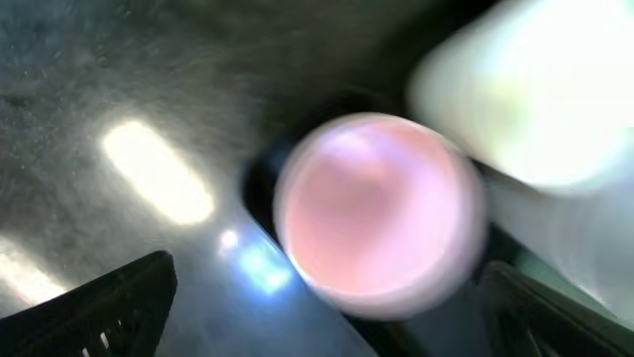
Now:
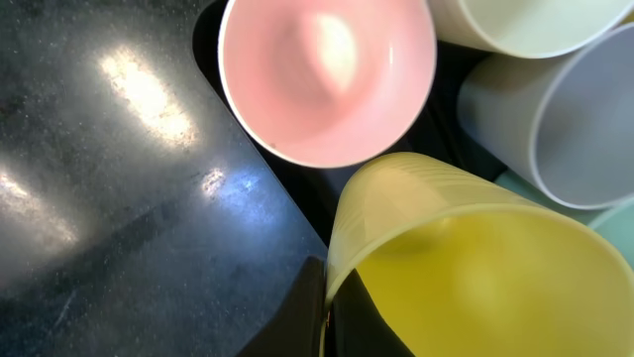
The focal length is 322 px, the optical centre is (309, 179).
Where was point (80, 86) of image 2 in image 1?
[129, 224]
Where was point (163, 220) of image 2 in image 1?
[211, 340]
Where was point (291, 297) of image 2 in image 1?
on the gripper
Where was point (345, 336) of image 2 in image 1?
on the gripper
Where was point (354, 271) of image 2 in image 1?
on the gripper
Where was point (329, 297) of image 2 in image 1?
on the gripper
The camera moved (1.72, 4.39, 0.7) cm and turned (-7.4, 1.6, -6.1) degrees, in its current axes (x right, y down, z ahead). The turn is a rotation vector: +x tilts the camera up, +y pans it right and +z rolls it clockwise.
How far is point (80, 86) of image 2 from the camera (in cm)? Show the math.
Match in image 1: (129, 224)
Lens distortion: small
With the camera's turn undone = (129, 224) rotated by (7.4, -1.6, 6.1) degrees = (117, 163)
Parallax in y = 163 − 86 = 77 px
Pixels from centre = 163 − 179 = -16 px
Depth = (focal length × move down − pixels from centre × move ahead) ÷ parallax = (322 × 4.39 − (-16) × 0.7) ÷ 77 = (1413.58 − (-11.2)) ÷ 77 = 1424.78 ÷ 77 = 18.5 cm
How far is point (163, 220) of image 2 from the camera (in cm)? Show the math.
Match in image 1: (211, 340)
Lens distortion: small
With the camera's turn undone = (211, 340) rotated by (7.4, -1.6, 6.1) degrees = (193, 281)
Parallax in y = 281 − 220 = 61 px
Pixels from centre = 281 − 179 = 102 px
Depth = (focal length × move down − pixels from centre × move ahead) ÷ parallax = (322 × 4.39 − 102 × 0.7) ÷ 61 = (1413.58 − 71.4) ÷ 61 = 1342.18 ÷ 61 = 22.0 cm
